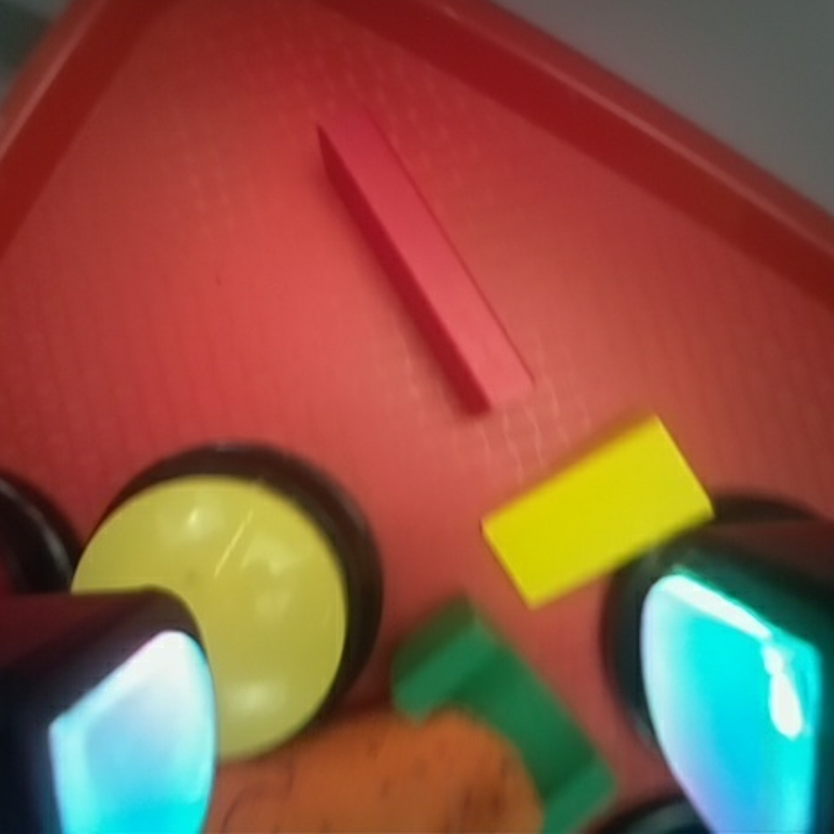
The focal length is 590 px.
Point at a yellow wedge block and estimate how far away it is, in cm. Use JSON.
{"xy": [629, 495], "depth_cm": 16.6}
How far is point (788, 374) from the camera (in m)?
0.190
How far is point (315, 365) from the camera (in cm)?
17.9
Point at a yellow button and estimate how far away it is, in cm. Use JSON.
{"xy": [233, 547], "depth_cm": 14.3}
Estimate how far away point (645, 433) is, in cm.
16.4
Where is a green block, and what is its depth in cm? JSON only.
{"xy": [454, 663], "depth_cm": 14.9}
